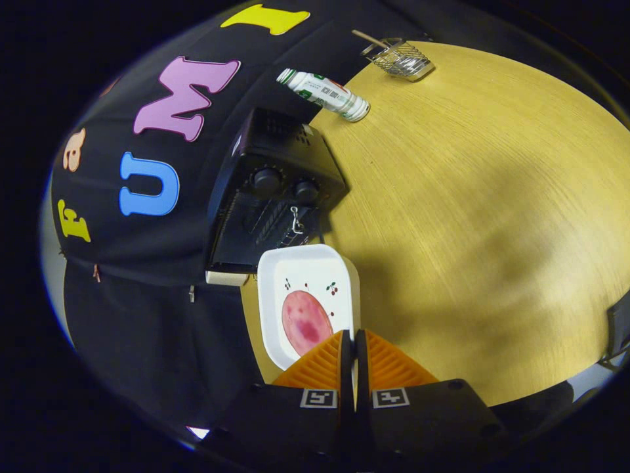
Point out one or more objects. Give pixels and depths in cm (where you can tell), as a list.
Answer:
- wooden table [489, 216]: 16.5 cm
- white dish [321, 268]
- black toaster oven [272, 196]: 32.1 cm

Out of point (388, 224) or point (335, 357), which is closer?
point (335, 357)

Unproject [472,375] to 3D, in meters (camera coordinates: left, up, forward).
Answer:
(-0.168, -0.183, 0.142)

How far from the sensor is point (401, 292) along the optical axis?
25.8 centimetres

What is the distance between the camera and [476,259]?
17.4 cm

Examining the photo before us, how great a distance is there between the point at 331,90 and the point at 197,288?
106.6cm

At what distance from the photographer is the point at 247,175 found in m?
0.28

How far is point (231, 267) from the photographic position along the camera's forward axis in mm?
470

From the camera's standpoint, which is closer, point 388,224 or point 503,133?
point 503,133

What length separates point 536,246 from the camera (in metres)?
0.12

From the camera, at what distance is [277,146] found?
0.29 metres

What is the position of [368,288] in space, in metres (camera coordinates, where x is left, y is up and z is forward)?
(-0.080, -0.092, 0.312)

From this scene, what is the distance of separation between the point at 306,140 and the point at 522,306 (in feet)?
1.39

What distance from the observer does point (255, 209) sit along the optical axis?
344 millimetres

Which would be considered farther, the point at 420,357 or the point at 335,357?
the point at 420,357

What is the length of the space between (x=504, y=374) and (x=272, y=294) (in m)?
0.29

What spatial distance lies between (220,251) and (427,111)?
1.510 feet

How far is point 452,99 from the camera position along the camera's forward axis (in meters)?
0.20
